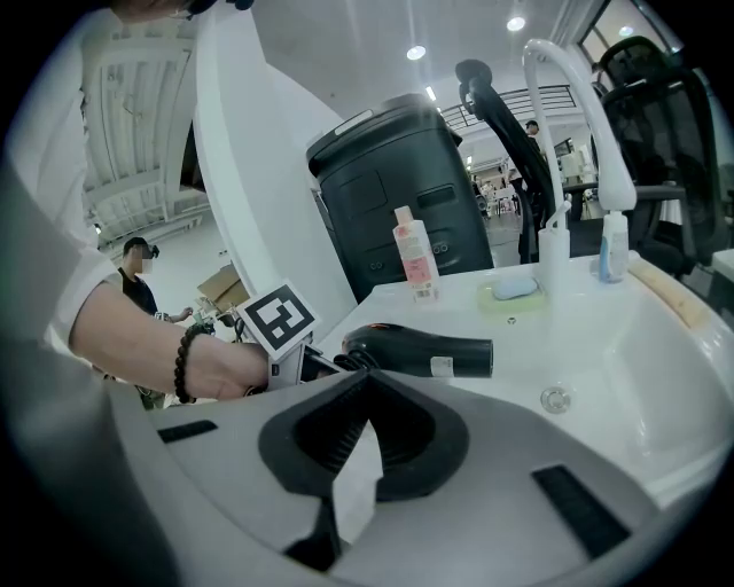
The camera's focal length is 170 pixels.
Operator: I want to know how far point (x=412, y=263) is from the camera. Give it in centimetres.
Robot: Roughly 35.9 centimetres.
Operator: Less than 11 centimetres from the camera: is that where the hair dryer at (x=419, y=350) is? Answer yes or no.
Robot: no
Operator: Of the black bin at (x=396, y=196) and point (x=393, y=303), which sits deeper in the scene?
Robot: Looks like the black bin at (x=396, y=196).
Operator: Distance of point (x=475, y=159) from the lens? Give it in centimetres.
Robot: That's 405.5 centimetres.
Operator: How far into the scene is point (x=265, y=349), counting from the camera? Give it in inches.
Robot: Looks like 5.6 inches.
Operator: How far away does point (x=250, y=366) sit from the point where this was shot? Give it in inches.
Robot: Around 5.7 inches.
